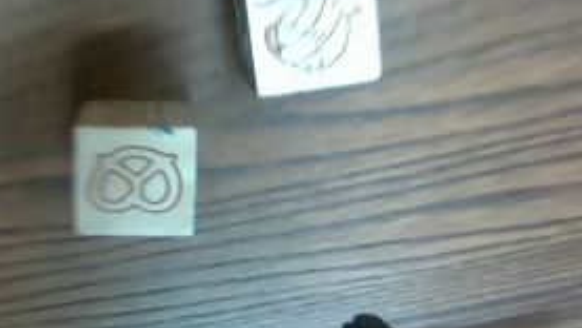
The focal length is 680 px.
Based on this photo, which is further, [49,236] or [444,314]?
[444,314]

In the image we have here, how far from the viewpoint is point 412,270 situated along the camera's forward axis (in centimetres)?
22.0

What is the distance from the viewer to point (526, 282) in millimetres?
228

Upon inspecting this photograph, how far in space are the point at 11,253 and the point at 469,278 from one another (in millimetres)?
139

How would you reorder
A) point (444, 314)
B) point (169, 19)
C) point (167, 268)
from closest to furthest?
point (169, 19) < point (167, 268) < point (444, 314)

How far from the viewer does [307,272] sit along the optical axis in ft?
0.70

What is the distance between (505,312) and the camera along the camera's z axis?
9.04 inches

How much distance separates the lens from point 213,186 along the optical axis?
7.92 inches

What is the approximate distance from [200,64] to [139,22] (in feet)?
0.07

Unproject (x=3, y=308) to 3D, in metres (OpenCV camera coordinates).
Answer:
(-0.088, 0.045, 0.201)

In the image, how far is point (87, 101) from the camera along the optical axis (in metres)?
0.18

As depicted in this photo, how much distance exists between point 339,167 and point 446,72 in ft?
0.13

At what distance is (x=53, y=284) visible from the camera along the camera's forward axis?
20.2cm

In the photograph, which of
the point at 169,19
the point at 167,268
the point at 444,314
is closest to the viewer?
the point at 169,19

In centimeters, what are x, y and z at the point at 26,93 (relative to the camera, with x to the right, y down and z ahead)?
(-7.5, -2.0, 18.3)

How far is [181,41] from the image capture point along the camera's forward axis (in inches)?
7.36

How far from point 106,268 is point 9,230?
31 millimetres

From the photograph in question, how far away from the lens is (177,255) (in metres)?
0.21

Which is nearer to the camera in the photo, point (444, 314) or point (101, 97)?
point (101, 97)

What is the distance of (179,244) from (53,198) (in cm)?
4.0

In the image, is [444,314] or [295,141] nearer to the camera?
[295,141]

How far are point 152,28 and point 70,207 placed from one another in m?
0.06

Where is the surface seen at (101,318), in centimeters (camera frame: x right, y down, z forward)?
(-5.8, 4.8, 20.8)
